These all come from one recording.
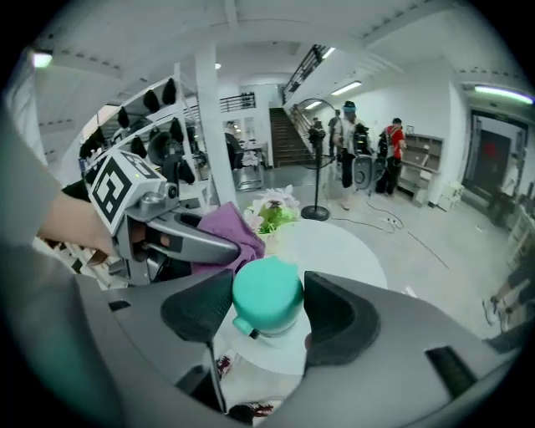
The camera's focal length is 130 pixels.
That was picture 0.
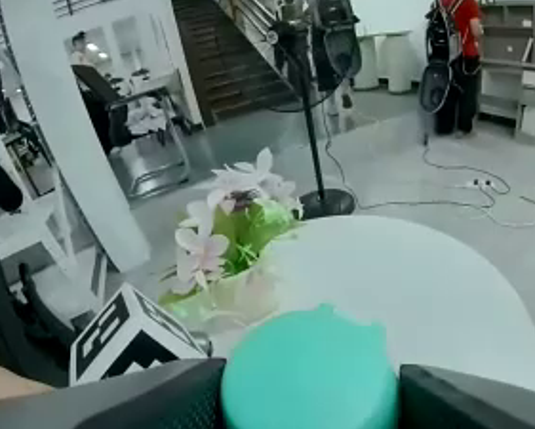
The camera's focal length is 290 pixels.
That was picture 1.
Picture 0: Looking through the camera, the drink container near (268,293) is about 3.2 inches away.
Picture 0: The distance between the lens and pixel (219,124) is 58.3 inches.
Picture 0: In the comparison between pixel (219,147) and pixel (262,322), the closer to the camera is pixel (262,322).
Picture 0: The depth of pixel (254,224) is 13.0 inches.
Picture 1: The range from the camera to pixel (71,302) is 54.8 inches.
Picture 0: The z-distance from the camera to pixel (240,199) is 82.9 inches.
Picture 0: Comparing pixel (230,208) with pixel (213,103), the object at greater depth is pixel (213,103).
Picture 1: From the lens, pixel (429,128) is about 100.1 inches away.
